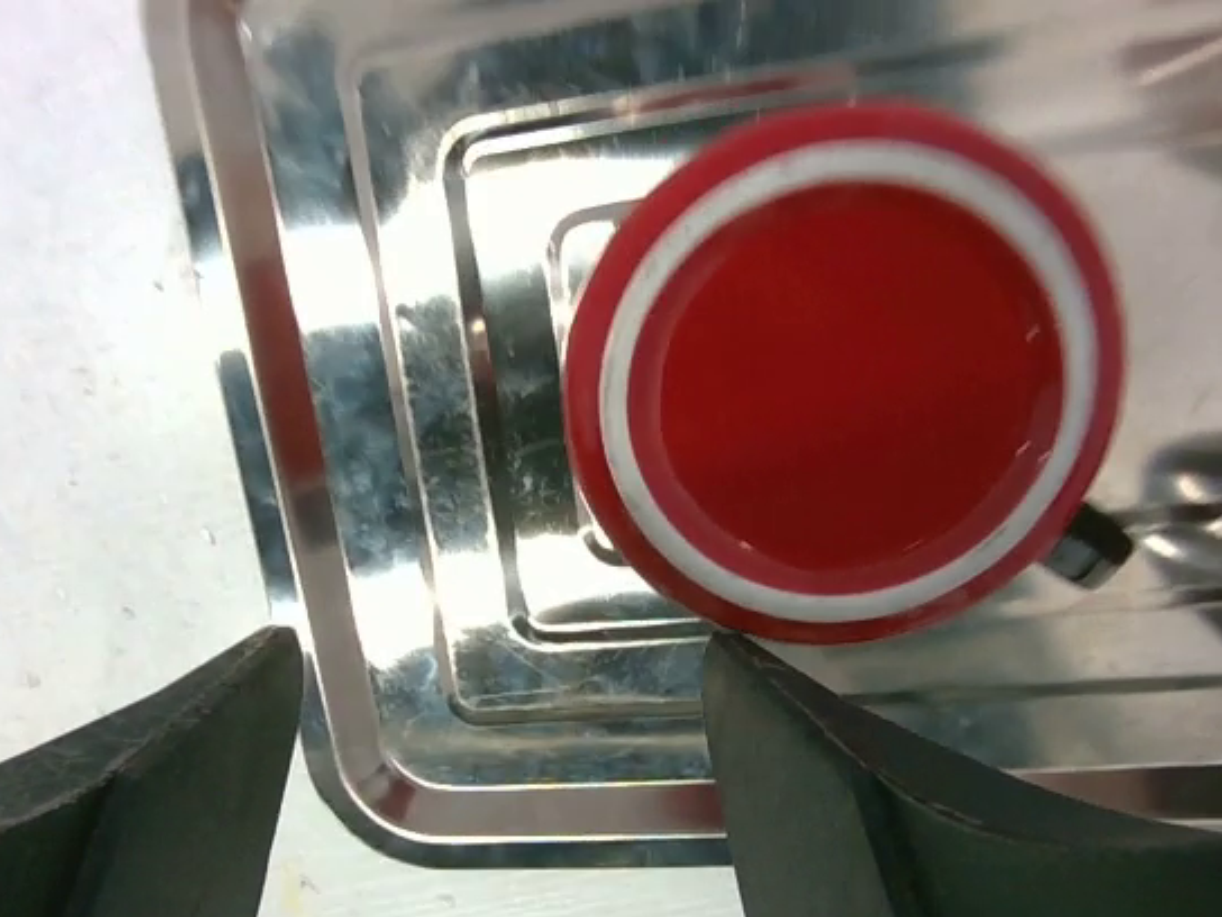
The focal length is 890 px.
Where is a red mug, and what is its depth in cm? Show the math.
Location: (845, 371)
Opposite edges: (564, 373), (1124, 373)
Size in pixels = 1124 - 564 = 560 px
Actual size: about 8.2 cm
Distance from the camera = focal length * actual size / size in pixels = 890 * 8.2 / 560 = 13.0 cm
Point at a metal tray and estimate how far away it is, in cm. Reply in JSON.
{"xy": [290, 486], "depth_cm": 23.6}
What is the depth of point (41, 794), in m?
0.078
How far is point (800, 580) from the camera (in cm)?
14.1
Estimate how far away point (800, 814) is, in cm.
10.0
